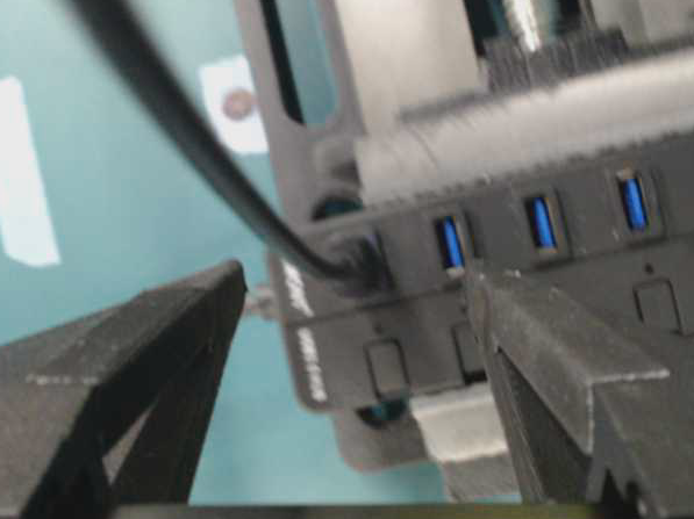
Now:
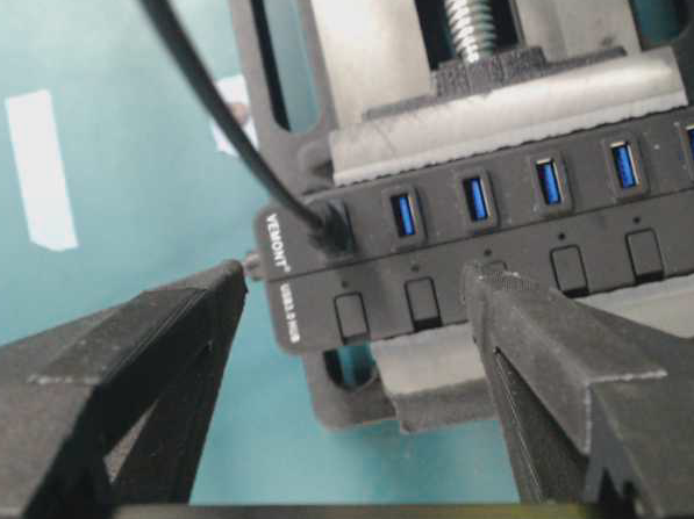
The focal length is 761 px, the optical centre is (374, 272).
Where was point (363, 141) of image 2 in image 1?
[397, 150]
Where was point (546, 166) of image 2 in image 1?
[630, 182]
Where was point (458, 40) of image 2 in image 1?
[511, 13]
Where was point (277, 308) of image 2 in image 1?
[295, 357]
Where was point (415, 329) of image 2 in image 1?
[465, 382]
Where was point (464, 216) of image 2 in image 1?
[526, 244]
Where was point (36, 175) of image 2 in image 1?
[8, 179]
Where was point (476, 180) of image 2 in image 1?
[540, 199]
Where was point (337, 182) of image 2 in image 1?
[366, 202]
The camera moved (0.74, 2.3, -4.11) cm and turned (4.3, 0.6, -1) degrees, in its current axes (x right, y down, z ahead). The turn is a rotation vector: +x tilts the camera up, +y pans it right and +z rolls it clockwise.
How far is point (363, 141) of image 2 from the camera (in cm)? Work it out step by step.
In image 1: (397, 150)
Lens distortion: small
With the camera's turn undone = (397, 150) rotated by (-4.3, -0.6, 1) degrees = (390, 208)
Shift in y = 208 − 141 = 67 px
Pixels from centre = 208 − 272 = -64 px
Depth = (focal length × move down − pixels from centre × move ahead) / shift = (761 × 2.3 − (-64) × (-4.11)) / 67 = (1750.3 − 263.04) / 67 = 1487.26 / 67 = 22.2 cm
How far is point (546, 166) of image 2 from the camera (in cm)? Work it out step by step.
In image 1: (630, 182)
Lens distortion: small
With the camera's turn undone = (630, 182) rotated by (-4.3, -0.6, 1) degrees = (621, 244)
Shift in y = 244 − 166 = 78 px
Pixels from centre = 244 − 272 = -28 px
Depth = (focal length × move down − pixels from centre × move ahead) / shift = (761 × 2.3 − (-28) × (-4.11)) / 78 = (1750.3 − 115.08) / 78 = 1635.22 / 78 = 21.0 cm
